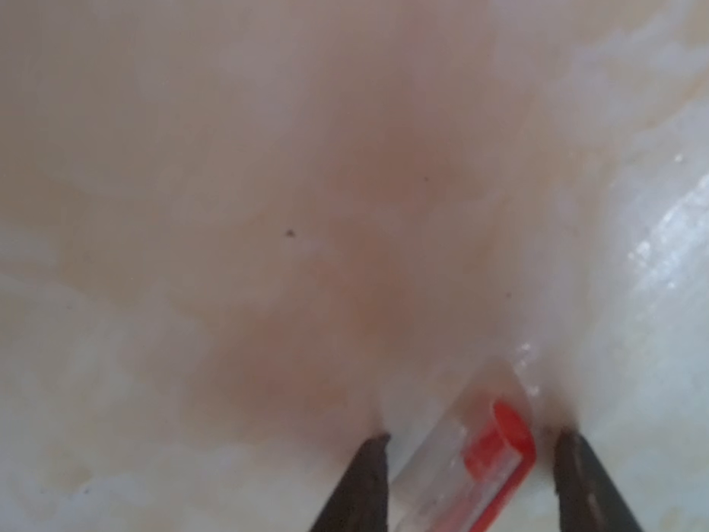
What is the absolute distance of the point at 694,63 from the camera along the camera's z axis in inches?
2.28

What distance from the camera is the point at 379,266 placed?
3.35 inches

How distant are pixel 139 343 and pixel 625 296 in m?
0.085

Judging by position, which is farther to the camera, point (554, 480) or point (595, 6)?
point (554, 480)

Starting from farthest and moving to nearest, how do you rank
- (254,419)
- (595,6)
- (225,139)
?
(254,419) > (225,139) > (595,6)

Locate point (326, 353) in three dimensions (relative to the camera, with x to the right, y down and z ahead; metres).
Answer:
(-0.004, 0.014, 0.096)

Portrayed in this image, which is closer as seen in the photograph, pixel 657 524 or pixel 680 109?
pixel 680 109

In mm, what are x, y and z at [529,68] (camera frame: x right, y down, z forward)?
(24, -25, 64)

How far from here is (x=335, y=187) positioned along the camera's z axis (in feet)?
0.263

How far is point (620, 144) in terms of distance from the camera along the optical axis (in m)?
0.066

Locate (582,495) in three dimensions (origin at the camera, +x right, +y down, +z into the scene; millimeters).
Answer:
(35, 32, 77)

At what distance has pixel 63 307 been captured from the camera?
0.340 ft

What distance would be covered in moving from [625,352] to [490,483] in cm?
3.3

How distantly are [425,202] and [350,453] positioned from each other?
0.052 m

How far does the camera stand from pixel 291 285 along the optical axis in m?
0.091

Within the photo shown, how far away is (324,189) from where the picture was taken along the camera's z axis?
0.081m

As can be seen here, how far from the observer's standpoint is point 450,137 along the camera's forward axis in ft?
0.235

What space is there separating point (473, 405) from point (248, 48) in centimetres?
6.8

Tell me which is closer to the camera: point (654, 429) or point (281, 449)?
point (654, 429)

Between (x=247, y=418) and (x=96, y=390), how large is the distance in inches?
1.10

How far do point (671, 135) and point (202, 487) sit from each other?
0.356ft

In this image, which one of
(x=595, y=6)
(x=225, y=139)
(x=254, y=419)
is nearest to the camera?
(x=595, y=6)

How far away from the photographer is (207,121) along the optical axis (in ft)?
0.262
